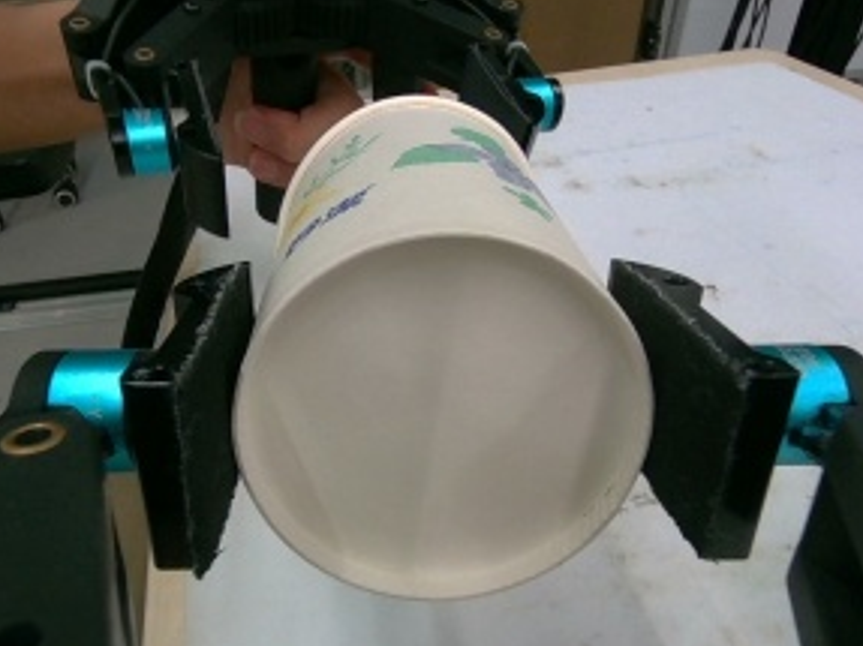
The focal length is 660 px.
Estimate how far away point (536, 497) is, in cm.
8.7
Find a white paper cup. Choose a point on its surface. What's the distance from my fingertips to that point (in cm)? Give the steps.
Where the fingertips would meet: at (429, 386), depth ≈ 11.2 cm
White paper cup: at (443, 419), depth ≈ 8.3 cm
Forward = object depth - fingertip depth = 8.3 - 11.2 = -2.9 cm
Right of the fingertips ≈ -0.1 cm
Down from the fingertips ≈ 0.2 cm
Total distance = √(forward² + right² + down²) = √((-2.9)² + (-0.1)² + 0.2²) = 2.9 cm
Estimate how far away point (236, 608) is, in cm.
21.1
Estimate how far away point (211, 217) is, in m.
0.152
